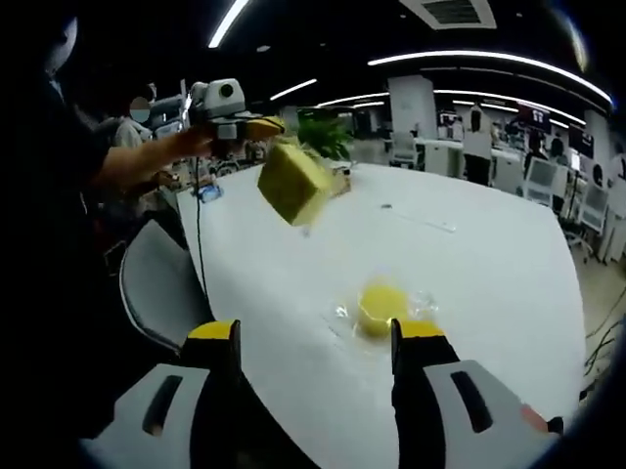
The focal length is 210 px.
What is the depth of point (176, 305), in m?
0.283
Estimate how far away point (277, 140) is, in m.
0.234
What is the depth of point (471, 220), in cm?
50.4
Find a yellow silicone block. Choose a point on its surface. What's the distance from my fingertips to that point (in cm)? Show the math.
Where the fingertips would meet: at (331, 316), depth ≈ 12.8 cm
Yellow silicone block: at (294, 183), depth ≈ 22.2 cm
Ahead = object depth - fingertip depth = 22.2 - 12.8 = 9.4 cm
Right of the fingertips ≈ -3.3 cm
Down from the fingertips ≈ -10.9 cm
Distance = √(ahead² + right² + down²) = √(9.4² + (-3.3)² + (-10.9)²) = 14.8 cm
